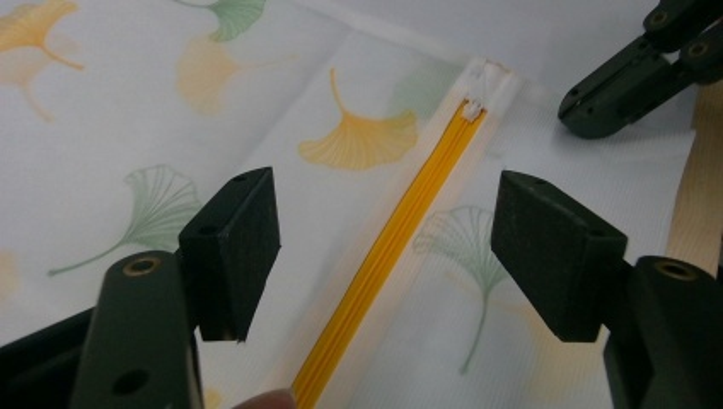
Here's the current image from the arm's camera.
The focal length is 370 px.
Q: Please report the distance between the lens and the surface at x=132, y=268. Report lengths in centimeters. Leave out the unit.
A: 7.0
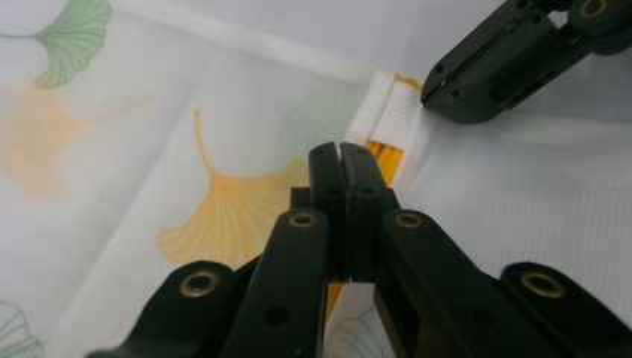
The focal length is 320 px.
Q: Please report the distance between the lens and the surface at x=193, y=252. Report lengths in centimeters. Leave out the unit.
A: 10.7
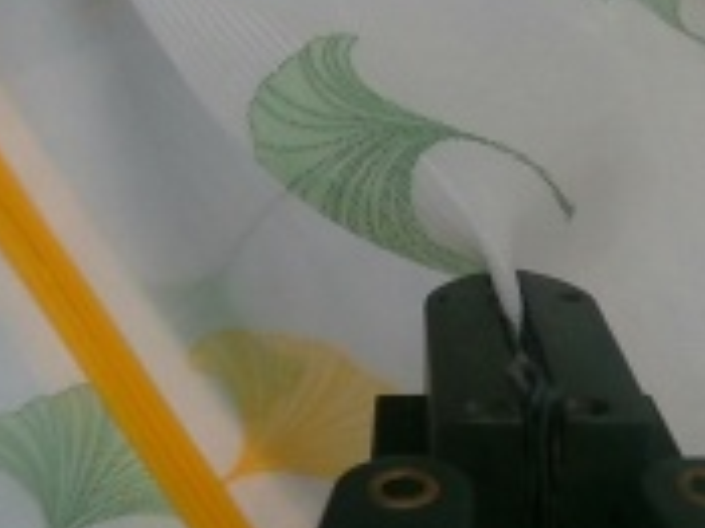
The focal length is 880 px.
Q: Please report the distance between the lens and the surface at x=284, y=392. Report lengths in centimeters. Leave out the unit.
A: 18.4
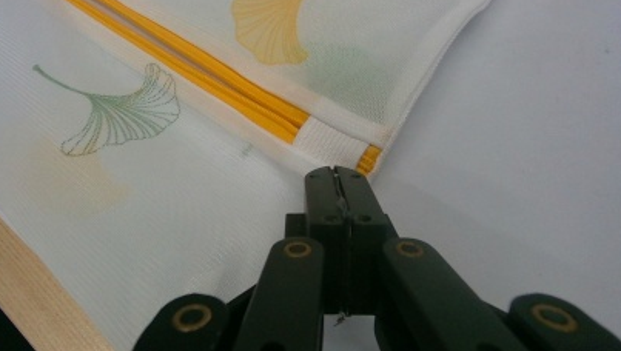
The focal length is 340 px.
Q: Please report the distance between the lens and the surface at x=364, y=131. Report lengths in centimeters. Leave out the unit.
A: 10.6
